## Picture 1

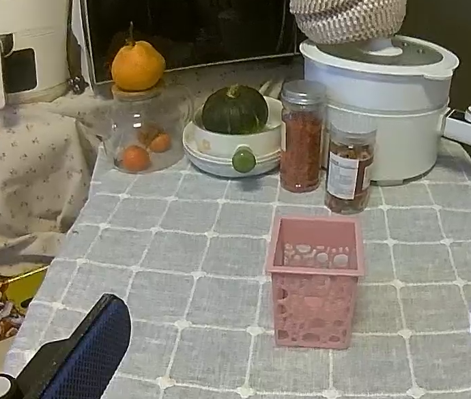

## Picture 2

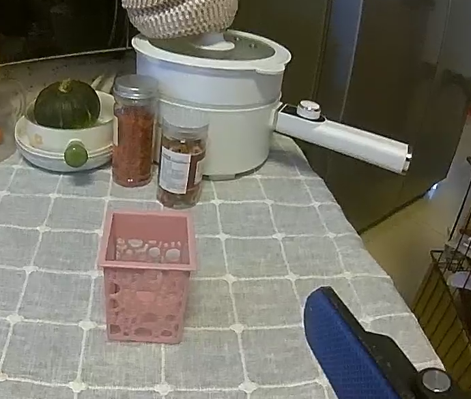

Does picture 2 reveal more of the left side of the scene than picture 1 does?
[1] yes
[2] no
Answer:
2
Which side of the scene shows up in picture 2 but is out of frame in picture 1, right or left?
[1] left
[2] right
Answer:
2
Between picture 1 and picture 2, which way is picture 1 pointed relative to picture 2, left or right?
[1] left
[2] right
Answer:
1
